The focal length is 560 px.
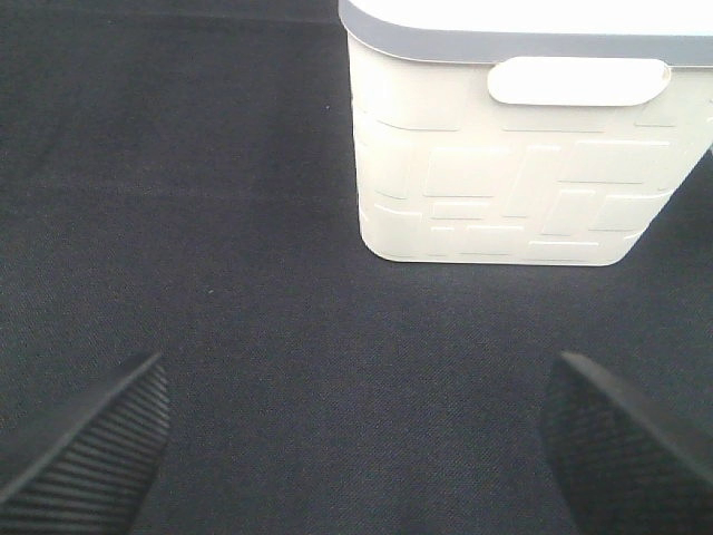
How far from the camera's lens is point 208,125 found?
49.3 cm

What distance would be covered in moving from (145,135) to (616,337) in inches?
15.80

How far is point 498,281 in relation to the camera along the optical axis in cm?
39.8

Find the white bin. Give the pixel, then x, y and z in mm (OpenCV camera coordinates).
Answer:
[511, 177], at (87, -40, 314)

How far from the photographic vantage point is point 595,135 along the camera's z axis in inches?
11.13

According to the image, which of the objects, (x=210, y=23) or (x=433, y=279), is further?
(x=210, y=23)

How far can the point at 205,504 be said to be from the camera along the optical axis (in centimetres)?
30.2

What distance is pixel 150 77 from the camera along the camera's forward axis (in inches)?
20.97

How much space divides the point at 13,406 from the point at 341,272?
21.7 centimetres

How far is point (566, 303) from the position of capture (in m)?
0.388

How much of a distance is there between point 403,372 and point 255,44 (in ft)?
1.281

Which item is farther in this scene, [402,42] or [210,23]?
[210,23]

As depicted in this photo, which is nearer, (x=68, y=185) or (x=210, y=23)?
(x=68, y=185)

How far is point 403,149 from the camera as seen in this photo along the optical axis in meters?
0.295

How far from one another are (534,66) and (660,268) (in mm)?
240

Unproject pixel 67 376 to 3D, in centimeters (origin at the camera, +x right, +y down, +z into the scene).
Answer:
(-17.7, 7.8, 34.4)

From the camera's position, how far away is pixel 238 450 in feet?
1.052

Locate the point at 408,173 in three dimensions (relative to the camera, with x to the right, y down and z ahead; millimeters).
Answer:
(29, -42, 312)
